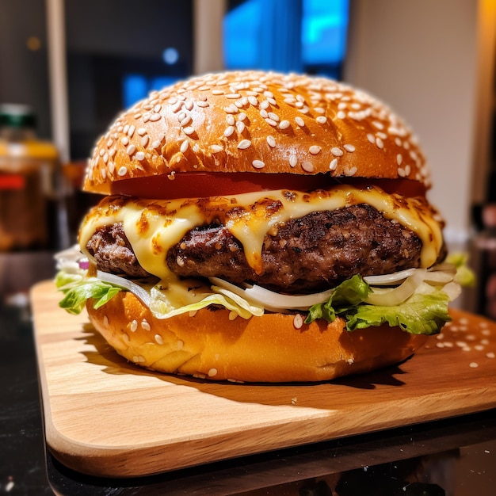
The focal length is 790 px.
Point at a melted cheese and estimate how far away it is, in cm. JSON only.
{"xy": [250, 220], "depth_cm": 24.0}
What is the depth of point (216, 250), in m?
0.242
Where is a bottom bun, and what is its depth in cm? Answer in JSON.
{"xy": [246, 344], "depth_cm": 24.3}
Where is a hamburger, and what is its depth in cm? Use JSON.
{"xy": [259, 233], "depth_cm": 24.0}
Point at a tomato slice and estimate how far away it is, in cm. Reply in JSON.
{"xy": [242, 184], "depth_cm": 24.7}
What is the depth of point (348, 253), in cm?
24.5
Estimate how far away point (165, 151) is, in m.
0.246
